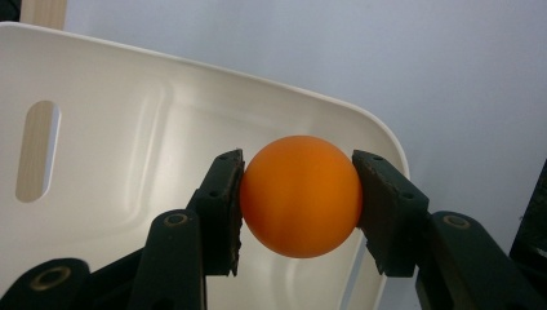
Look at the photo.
need width of the orange ball
Measure in centimeters. A rough figure will do. Tell me briefly.

Around 4 centimeters across.

i need the depth for the orange ball
Measure in centimeters. A rough figure will do. Tell me briefly.

About 8 centimeters from the camera.

